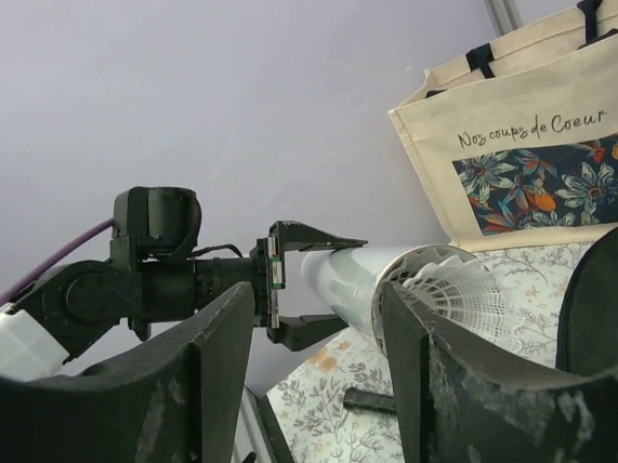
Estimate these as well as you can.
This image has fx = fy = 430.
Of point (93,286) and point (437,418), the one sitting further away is point (93,286).
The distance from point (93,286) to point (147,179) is 31 centimetres.
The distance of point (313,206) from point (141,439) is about 63 centimetres.
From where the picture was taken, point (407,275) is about 20 centimetres away.
